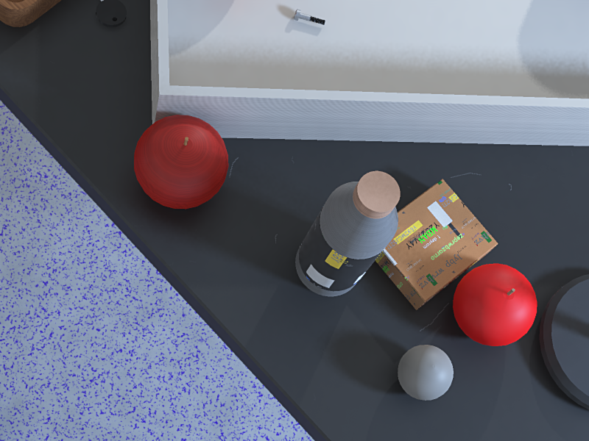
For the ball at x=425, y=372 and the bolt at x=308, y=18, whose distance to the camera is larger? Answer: Ranking the ball at x=425, y=372 and the bolt at x=308, y=18 by depth, the farther comes out as the bolt.
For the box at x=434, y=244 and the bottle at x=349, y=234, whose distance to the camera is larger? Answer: Ranking the box at x=434, y=244 and the bottle at x=349, y=234 by depth, the farther comes out as the box.
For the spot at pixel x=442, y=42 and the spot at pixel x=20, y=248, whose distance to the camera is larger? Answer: Ranking the spot at pixel x=442, y=42 and the spot at pixel x=20, y=248 by depth, the farther comes out as the spot at pixel x=20, y=248.
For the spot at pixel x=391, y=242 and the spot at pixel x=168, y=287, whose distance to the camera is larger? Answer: Ranking the spot at pixel x=391, y=242 and the spot at pixel x=168, y=287 by depth, the farther comes out as the spot at pixel x=168, y=287.
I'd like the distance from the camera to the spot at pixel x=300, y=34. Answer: The camera is separated from the spot at pixel x=300, y=34 by 958 mm.
